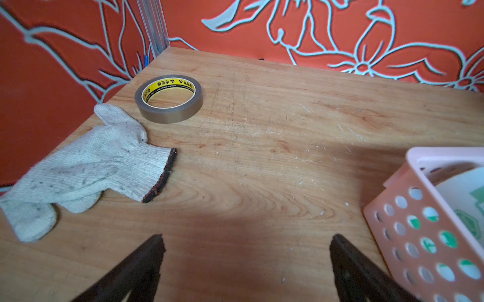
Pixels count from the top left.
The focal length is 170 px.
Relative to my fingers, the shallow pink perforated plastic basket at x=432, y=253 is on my right.
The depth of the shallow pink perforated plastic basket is 11.4 centimeters.
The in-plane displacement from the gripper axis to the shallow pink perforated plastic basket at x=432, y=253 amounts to 12.8 centimeters to the right and 2.4 centimeters down.
